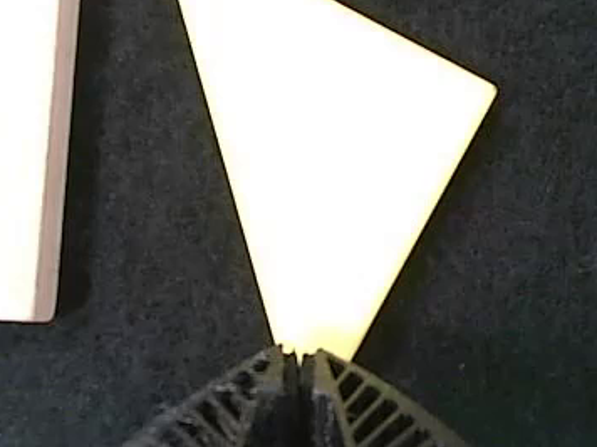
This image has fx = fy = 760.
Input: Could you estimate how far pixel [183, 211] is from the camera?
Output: 139 millimetres
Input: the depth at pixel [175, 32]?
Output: 144 millimetres
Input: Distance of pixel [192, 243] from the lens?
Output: 138 millimetres
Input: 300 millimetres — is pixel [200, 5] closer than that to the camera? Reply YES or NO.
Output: YES
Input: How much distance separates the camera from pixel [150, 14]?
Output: 144 millimetres
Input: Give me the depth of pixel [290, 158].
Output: 136 millimetres
